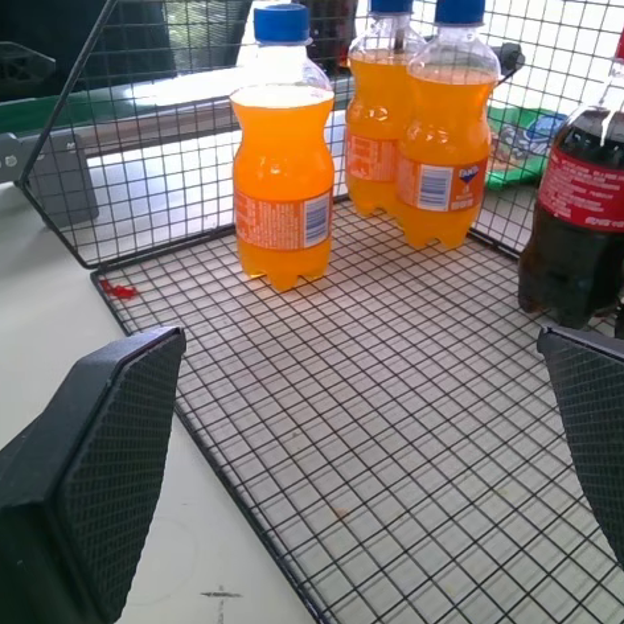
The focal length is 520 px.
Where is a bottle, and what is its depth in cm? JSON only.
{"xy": [282, 102], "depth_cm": 27.9}
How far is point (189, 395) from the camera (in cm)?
26.9
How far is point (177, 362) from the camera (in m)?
0.097
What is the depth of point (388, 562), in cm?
20.0
